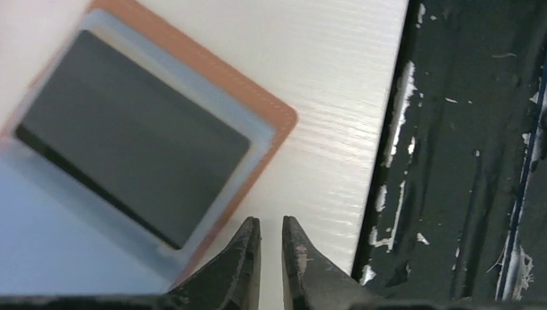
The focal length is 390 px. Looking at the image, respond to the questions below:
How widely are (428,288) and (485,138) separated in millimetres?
70

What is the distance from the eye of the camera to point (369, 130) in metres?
0.172

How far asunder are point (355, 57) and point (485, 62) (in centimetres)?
5.7

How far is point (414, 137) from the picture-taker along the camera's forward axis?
171mm

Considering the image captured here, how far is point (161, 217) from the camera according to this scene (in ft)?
0.518

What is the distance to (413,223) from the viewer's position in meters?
0.167

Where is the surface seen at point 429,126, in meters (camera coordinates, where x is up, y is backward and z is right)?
(0.012, -0.171, 0.069)

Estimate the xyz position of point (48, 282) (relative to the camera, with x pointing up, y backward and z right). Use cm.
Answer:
(-5.4, -15.9, -9.4)

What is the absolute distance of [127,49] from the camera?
164 mm

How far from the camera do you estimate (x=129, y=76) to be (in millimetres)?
162

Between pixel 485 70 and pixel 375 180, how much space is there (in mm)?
68

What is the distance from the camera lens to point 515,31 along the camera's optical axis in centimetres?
17.3

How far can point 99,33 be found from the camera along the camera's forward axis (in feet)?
0.540

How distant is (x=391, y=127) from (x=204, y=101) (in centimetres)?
8.2
